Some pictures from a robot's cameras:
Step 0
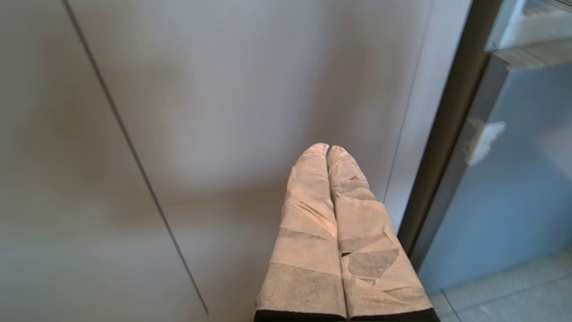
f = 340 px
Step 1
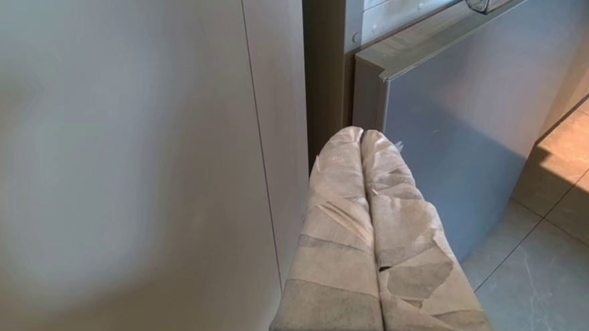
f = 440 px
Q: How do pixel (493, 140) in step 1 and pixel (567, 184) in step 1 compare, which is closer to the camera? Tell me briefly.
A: Should be pixel (493, 140) in step 1.
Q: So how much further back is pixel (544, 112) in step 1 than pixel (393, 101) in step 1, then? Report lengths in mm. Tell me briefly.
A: 458 millimeters farther.
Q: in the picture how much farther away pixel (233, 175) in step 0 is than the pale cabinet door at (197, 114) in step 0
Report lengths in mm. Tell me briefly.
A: Roughly 97 millimeters.
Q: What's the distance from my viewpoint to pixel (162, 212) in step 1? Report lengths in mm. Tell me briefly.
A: About 435 millimeters.
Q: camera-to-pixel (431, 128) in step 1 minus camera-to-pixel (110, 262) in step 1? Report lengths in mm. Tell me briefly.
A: That's about 131 millimeters.
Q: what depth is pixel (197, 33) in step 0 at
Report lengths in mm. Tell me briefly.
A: Roughly 420 millimeters.
